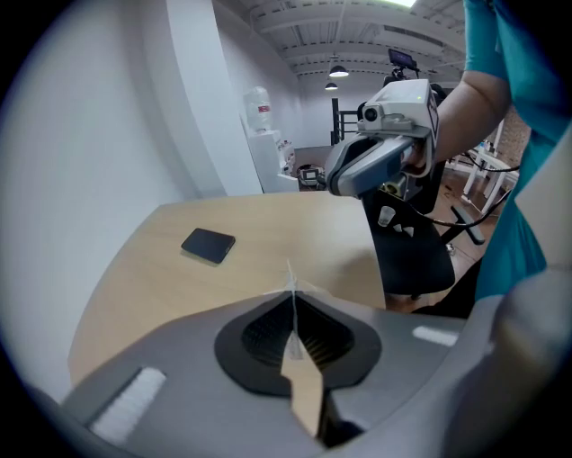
How far is the point at (x=261, y=228) from me, looking through this camera?
Around 32.2 cm.
The point at (x=207, y=134) and the point at (x=223, y=165): distance?
Around 22.3 cm.
Point to the phone.
(x=209, y=246)
